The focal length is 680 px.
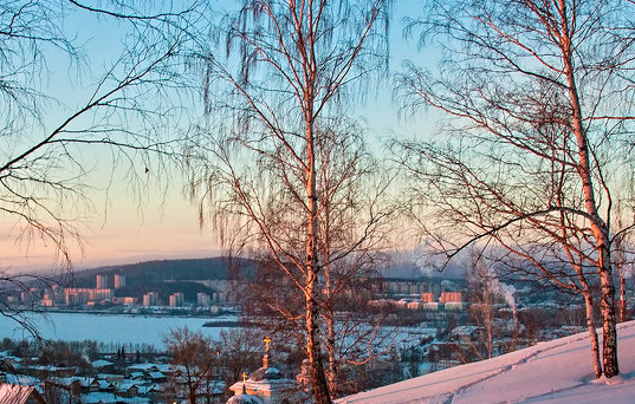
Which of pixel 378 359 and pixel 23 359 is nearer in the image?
pixel 23 359

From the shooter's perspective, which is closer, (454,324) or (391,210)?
(391,210)

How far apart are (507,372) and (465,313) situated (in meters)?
30.5

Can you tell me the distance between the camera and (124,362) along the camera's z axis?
208 ft

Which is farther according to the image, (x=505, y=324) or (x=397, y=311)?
(x=505, y=324)

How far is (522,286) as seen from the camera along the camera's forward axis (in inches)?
533

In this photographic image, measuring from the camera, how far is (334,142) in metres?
15.3

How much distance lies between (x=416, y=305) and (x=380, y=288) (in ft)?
22.3

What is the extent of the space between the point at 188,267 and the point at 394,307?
11480 millimetres

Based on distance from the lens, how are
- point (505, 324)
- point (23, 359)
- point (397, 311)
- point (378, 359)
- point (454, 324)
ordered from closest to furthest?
point (23, 359), point (378, 359), point (397, 311), point (505, 324), point (454, 324)

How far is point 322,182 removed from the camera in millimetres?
15462

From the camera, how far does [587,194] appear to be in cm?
1184

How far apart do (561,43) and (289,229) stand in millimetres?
7353

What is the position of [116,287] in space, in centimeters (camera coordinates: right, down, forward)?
(-232, 100, 770)

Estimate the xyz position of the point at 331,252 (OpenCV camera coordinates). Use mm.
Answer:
(344, 1288, 16744)

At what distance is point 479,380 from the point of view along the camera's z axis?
13.6m

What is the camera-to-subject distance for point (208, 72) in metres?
14.1

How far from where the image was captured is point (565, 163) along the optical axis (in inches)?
468

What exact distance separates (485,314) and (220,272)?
631 inches

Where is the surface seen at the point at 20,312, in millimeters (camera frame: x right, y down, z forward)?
(-1676, 629, 3735)

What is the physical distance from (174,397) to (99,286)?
40.8 metres

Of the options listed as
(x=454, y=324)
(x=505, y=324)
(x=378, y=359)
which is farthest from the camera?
(x=454, y=324)

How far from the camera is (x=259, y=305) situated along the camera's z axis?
18970 mm
